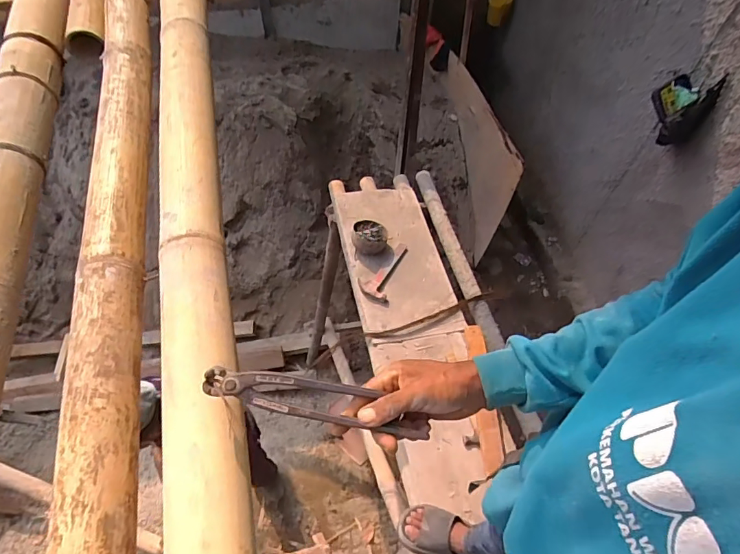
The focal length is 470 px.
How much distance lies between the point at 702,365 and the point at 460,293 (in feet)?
4.704

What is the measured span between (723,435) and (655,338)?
9.6 cm

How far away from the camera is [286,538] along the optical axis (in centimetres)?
236.0

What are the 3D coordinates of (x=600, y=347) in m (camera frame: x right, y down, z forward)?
(0.206, 0.063, 0.416)

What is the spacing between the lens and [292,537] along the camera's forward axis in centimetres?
237.3

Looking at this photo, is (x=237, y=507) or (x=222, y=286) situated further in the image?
(x=222, y=286)

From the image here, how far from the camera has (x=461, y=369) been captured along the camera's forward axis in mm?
438

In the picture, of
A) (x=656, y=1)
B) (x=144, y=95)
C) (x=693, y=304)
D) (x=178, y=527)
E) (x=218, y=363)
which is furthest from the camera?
(x=656, y=1)

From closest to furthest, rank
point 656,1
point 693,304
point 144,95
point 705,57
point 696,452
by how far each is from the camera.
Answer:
point 696,452
point 693,304
point 144,95
point 705,57
point 656,1

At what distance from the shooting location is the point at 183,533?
429mm

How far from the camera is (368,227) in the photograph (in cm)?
172.7

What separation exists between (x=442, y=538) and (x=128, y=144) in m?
1.082

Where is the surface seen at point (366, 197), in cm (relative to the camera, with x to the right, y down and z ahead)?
(-1.5, -32.2, 188.2)

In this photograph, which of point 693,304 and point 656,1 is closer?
point 693,304

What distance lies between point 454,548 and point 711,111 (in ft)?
6.794

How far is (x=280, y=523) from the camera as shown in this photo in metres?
2.369

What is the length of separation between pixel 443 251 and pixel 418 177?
39.2 centimetres

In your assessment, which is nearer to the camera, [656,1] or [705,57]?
[705,57]

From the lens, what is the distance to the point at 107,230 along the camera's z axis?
22.89 inches

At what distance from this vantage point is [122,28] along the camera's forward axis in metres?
0.775

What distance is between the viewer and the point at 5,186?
600 millimetres

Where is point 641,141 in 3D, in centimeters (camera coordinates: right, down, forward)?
(144.9, -72.4, 249.3)

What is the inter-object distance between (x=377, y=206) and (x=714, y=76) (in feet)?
5.040
